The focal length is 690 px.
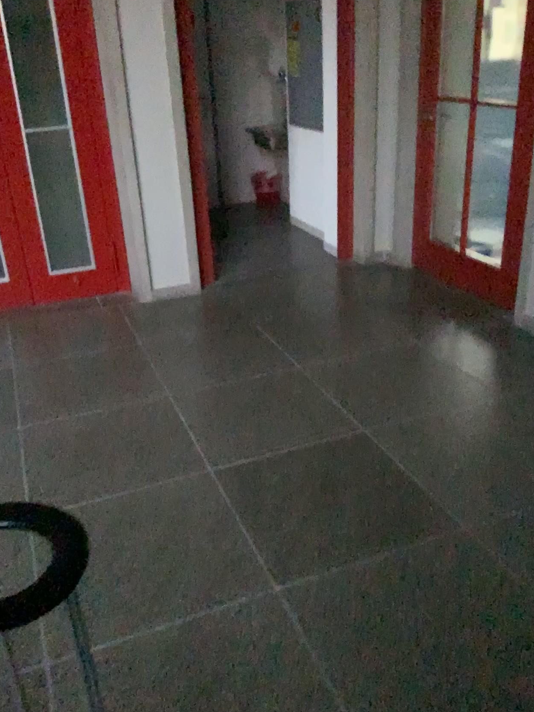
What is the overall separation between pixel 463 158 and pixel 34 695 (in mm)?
3631

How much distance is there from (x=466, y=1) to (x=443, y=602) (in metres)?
3.40

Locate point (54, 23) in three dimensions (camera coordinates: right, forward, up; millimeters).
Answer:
(-1217, 3935, 1900)

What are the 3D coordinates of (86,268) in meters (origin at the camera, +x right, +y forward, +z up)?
(-1.19, 4.53, 0.58)

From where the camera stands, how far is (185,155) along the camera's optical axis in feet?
14.0

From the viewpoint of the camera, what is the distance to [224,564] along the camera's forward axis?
218 centimetres

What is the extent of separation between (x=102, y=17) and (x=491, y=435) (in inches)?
121

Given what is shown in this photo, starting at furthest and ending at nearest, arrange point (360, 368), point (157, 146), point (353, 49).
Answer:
1. point (353, 49)
2. point (157, 146)
3. point (360, 368)

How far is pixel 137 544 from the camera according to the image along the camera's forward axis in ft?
7.47

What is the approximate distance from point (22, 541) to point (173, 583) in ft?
1.79

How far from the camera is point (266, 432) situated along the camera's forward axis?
2.89 metres

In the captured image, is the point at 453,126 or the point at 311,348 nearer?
the point at 311,348

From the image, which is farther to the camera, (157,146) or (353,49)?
(353,49)

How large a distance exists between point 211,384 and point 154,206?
1.45 meters

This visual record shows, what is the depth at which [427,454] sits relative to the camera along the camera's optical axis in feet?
8.79

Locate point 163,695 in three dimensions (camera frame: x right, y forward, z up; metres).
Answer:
(-0.26, 1.75, -0.87)

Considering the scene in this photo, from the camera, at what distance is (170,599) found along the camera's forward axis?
80.8 inches

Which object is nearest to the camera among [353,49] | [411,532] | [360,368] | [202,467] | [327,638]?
[327,638]

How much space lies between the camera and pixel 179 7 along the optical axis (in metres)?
4.02

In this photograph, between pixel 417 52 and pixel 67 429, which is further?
pixel 417 52

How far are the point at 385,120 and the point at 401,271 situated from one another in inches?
40.1

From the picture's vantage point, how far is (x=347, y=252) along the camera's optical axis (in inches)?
196

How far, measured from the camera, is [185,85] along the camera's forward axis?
417 centimetres
